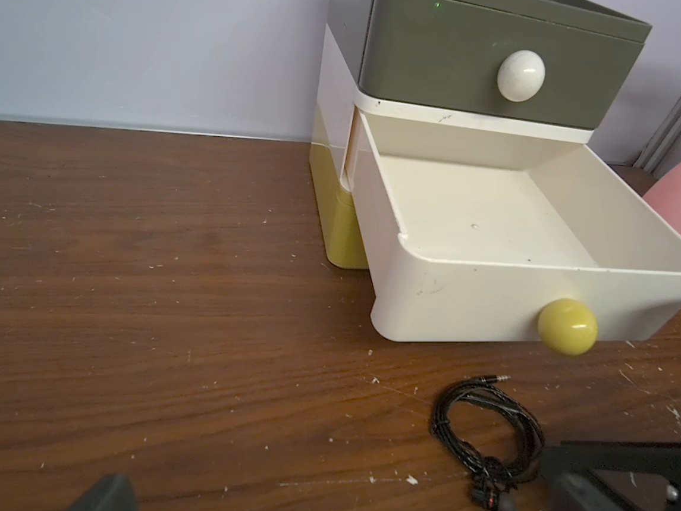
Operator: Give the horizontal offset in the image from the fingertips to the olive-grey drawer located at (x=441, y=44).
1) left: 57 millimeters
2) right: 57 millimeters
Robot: 2) right: 57 millimeters
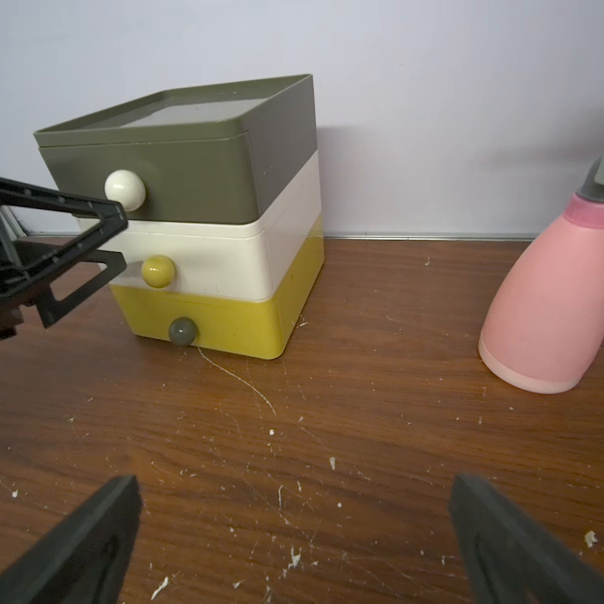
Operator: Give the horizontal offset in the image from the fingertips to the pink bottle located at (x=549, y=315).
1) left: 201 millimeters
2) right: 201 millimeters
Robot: 2) right: 201 millimeters
